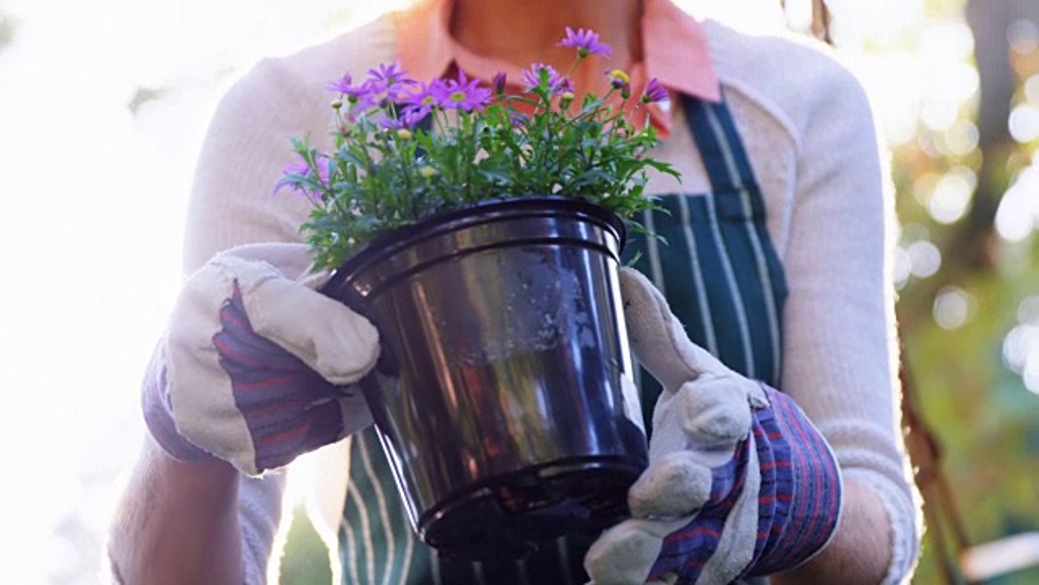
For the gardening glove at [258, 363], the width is 0.12 metres.
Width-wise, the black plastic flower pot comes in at 0.20 metres.
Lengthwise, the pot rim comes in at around 0.16 metres.
